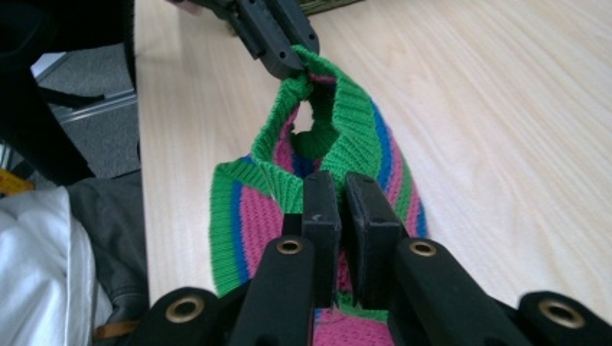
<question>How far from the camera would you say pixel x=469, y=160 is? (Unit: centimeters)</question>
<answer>23.3</answer>
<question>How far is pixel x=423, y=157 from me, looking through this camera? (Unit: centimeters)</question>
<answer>23.9</answer>
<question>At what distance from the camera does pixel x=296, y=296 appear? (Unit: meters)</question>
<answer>0.055</answer>
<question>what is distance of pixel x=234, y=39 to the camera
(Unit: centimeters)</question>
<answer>33.7</answer>
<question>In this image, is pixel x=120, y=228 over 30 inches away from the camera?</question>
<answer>No.</answer>
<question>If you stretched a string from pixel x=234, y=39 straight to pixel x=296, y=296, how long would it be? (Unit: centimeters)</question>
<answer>33.5</answer>
